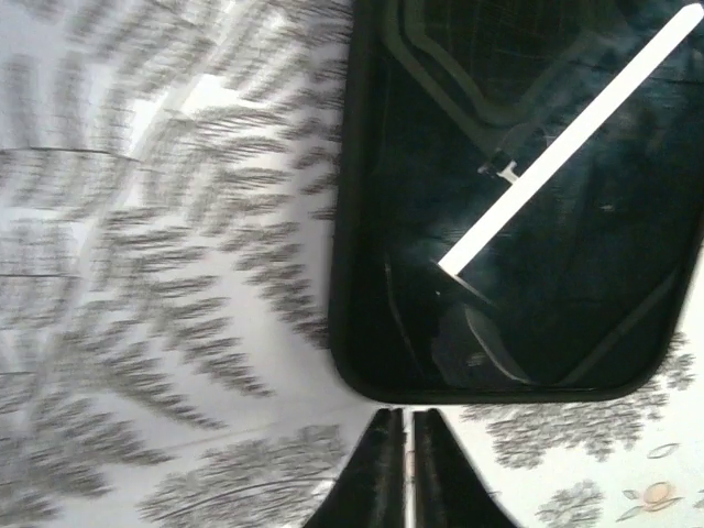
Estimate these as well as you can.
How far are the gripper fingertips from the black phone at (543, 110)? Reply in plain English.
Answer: It measures 2.7 inches.
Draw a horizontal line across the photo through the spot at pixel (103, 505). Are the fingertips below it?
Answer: No.
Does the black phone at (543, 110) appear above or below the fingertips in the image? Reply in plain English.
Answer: The black phone at (543, 110) appears above the fingertips in the image.
